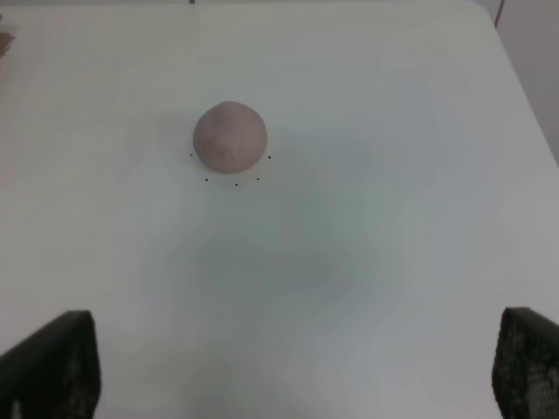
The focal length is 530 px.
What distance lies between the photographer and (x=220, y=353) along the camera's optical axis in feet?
1.293

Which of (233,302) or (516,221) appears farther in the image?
(516,221)

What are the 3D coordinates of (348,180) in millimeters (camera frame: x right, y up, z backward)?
(63, 29, -506)

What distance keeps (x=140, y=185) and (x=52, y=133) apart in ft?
0.383

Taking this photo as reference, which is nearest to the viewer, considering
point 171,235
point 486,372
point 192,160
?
point 486,372

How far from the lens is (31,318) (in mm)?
409

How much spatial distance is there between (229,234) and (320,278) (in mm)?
89

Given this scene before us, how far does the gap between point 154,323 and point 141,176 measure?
15.4cm

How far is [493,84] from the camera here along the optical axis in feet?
1.973

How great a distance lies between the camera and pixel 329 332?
16.05 inches

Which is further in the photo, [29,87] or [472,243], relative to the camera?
[29,87]

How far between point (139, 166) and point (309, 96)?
7.82 inches

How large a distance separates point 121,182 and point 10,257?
11.3 centimetres

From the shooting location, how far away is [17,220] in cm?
46.6

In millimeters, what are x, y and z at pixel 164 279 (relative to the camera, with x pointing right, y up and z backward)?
(-95, -56, -433)

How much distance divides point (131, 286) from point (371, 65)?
373 mm

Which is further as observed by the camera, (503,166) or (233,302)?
(503,166)

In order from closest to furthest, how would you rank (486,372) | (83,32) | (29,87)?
(486,372) → (29,87) → (83,32)

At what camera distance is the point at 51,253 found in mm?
445

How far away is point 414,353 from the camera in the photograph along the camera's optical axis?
1.308 feet

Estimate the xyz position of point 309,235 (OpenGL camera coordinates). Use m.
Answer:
(0.025, -0.022, -0.464)

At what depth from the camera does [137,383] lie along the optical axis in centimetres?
37.9

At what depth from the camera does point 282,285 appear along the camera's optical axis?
432 millimetres
